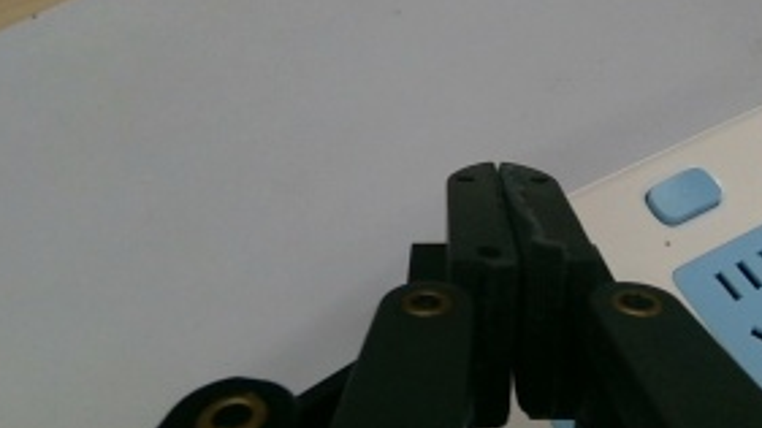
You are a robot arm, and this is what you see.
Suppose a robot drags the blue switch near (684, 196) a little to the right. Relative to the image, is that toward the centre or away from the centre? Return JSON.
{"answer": "away from the centre"}
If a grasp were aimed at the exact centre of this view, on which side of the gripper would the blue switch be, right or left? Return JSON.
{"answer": "right"}
